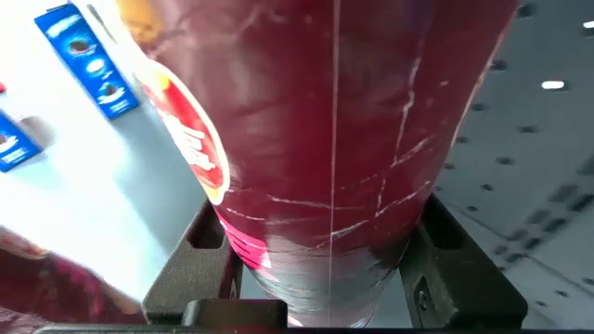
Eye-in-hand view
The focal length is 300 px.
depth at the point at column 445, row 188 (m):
0.202
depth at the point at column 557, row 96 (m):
0.128
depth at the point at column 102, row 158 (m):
0.386
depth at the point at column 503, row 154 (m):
0.160
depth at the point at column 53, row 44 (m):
0.325
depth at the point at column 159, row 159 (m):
0.379
